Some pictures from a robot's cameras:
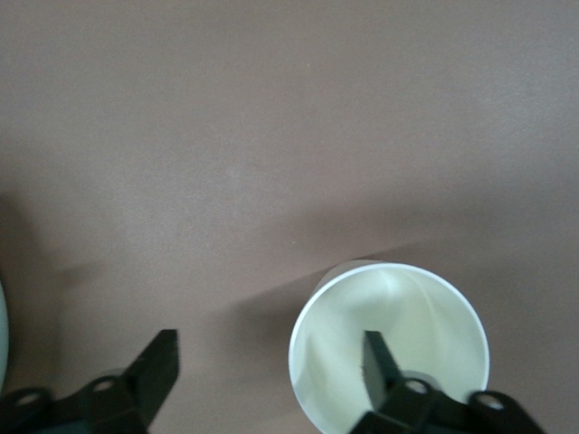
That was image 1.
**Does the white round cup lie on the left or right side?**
right

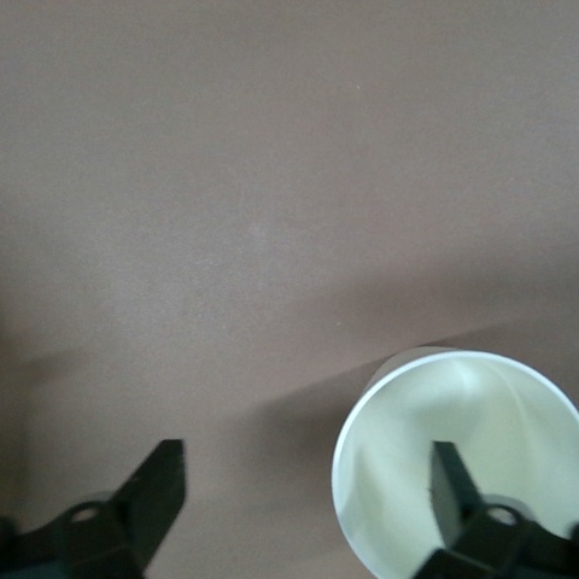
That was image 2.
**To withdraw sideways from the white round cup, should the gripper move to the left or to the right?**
left

